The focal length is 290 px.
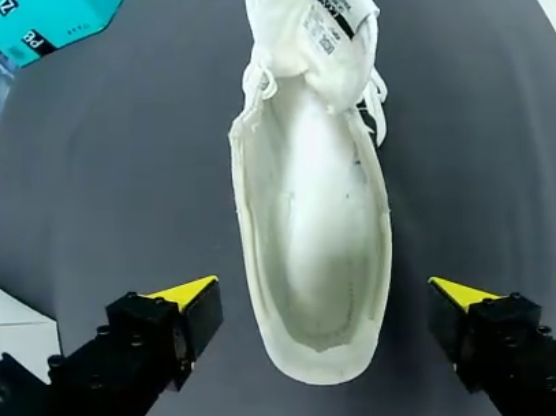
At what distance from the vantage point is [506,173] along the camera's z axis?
20.2 cm

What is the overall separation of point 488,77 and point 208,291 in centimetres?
31.5

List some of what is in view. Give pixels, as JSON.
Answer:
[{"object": "shoe", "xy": [308, 209]}]

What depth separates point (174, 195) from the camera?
0.248 meters

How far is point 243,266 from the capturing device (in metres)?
0.228

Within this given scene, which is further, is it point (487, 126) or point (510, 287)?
point (487, 126)

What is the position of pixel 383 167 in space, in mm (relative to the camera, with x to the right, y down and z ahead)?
(85, -33, 222)

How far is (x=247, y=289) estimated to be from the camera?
22.5 cm

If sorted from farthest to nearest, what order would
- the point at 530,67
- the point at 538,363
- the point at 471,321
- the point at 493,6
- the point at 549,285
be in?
the point at 493,6 → the point at 530,67 → the point at 549,285 → the point at 471,321 → the point at 538,363

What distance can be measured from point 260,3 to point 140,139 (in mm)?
206

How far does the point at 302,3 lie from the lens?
11.0cm

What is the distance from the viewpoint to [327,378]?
110 mm

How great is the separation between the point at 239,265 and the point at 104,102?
0.816ft

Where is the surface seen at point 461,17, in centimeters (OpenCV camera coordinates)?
(21.0, -22.5, 23.4)

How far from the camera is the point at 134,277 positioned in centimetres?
24.2

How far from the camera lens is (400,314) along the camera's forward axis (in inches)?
7.96

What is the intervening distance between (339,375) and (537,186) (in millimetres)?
253

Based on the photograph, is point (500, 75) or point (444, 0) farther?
point (444, 0)
